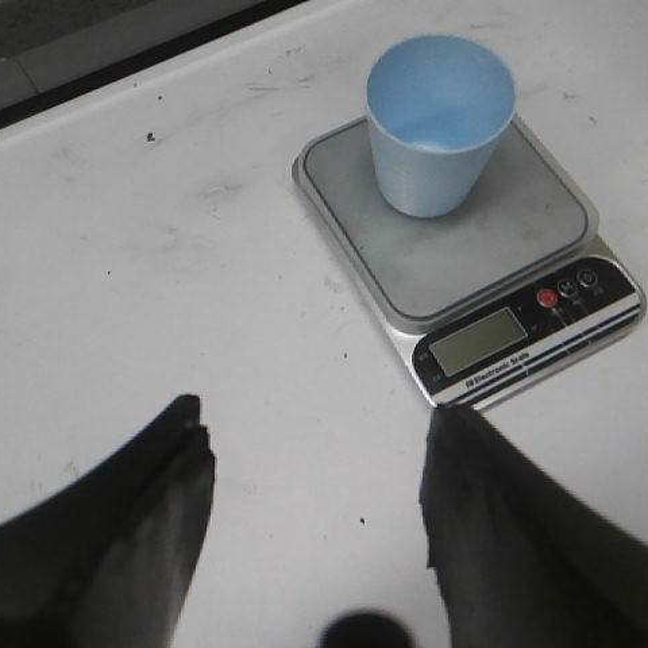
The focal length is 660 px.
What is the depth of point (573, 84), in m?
0.485
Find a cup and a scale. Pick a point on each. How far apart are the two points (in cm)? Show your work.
Cup: at (440, 91), depth ≈ 36.6 cm
Scale: at (500, 290), depth ≈ 38.7 cm
Offset in the image plane ≈ 11.7 cm
Depth offset = 38.7 − 36.6 = 2.1 cm
Straight-line distance = √(offset in the image plane² + depth offset²) = √(11.7² + 2.1²) = 11.9 cm
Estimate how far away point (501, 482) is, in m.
0.091
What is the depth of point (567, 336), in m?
0.383
